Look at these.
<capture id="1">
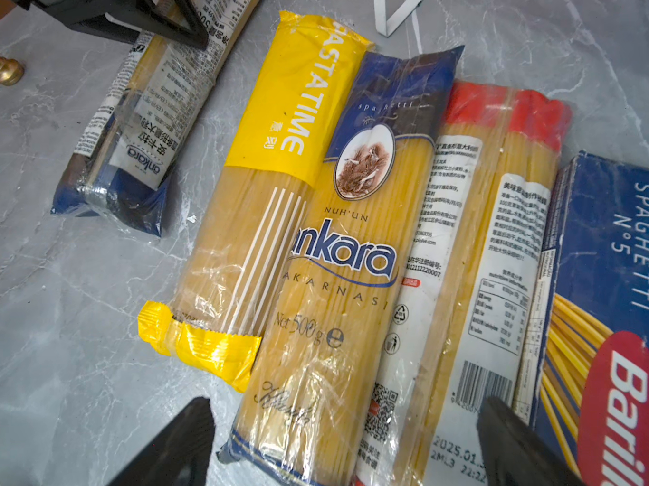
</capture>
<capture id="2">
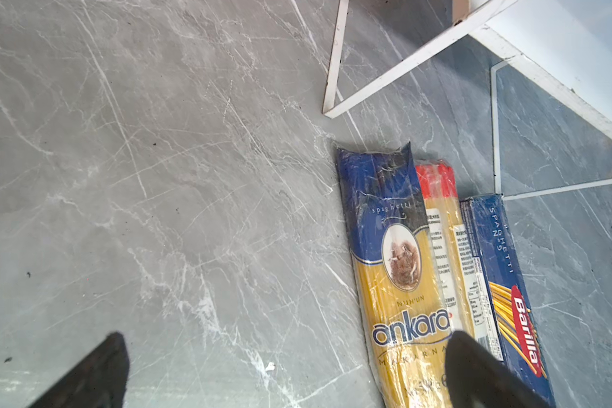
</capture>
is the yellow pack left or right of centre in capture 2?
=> Right.
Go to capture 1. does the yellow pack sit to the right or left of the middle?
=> Left.
